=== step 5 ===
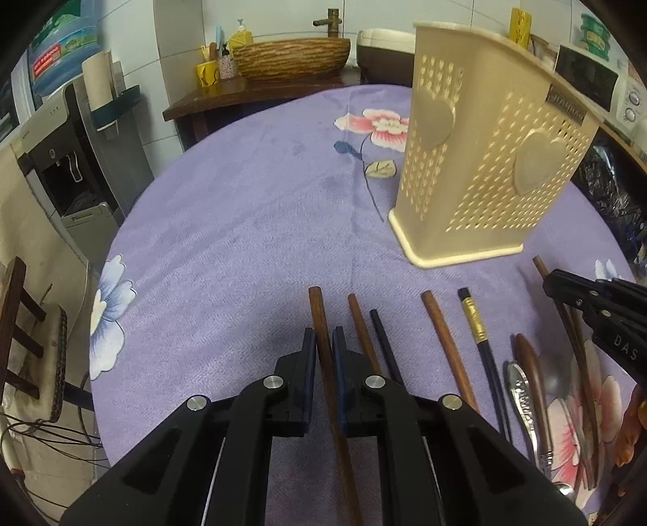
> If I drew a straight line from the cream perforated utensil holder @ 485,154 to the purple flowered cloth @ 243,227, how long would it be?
I get 17.4cm.
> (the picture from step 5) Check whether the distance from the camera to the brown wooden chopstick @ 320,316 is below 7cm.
nope
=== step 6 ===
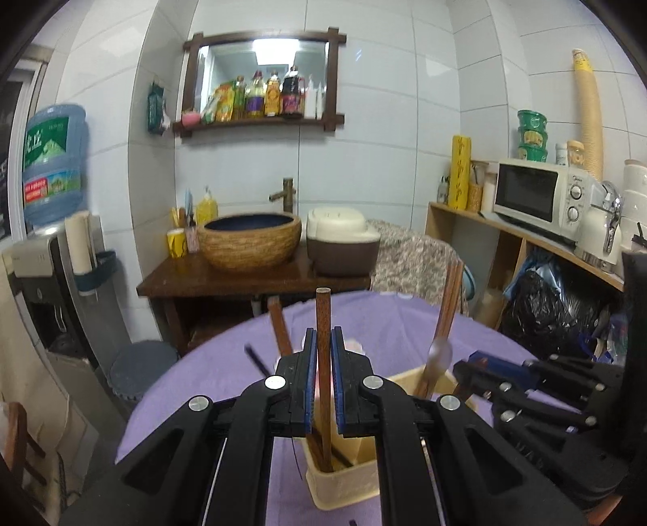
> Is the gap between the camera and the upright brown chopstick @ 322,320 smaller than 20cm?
yep
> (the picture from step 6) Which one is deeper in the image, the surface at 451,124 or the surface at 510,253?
I'd go with the surface at 451,124.
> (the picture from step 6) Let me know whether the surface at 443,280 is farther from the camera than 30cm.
yep
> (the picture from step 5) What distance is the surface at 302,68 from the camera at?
That's 52.5cm.
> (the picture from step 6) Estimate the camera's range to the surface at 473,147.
About 101.3cm.
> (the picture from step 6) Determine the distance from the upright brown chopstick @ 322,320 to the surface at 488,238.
It's about 120.1cm.
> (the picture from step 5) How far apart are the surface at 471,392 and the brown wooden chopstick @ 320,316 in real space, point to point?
Roughly 10.3cm.
